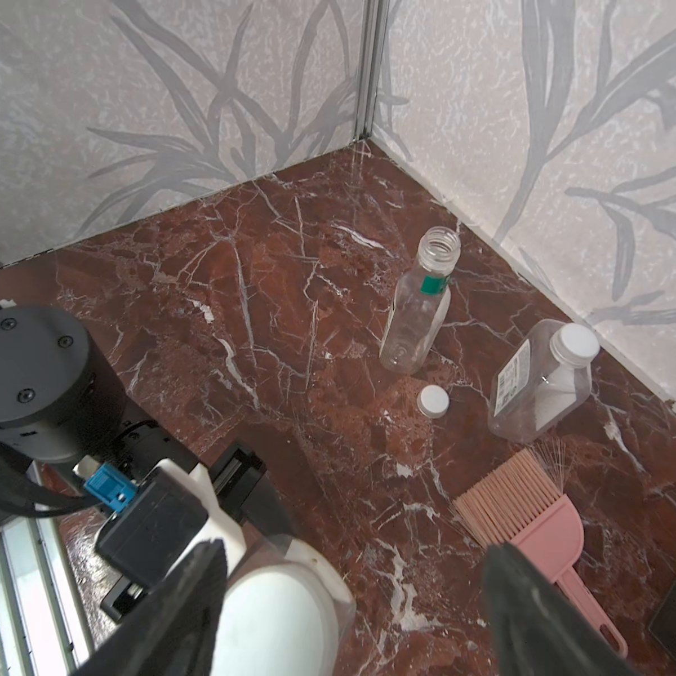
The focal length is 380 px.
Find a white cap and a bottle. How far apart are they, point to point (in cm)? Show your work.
White cap: pixel (573, 343), depth ≈ 37.5 cm
Bottle: pixel (422, 294), depth ≈ 40.8 cm
Difference across the image ≈ 15.1 cm
Depth difference = 40.8 - 37.5 = 3.3 cm
Straight-line distance = √(difference across the image² + depth difference²) = √(15.1² + 3.3²) = 15.5 cm
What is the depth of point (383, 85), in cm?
76.4
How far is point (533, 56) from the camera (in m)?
0.527
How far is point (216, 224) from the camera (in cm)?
63.9
